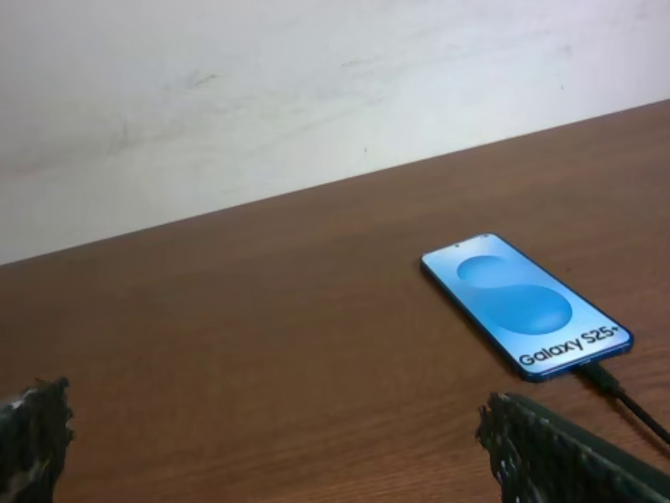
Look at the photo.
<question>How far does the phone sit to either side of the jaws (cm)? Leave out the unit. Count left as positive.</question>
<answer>-18</answer>
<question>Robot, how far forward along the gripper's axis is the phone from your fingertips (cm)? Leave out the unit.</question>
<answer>18</answer>
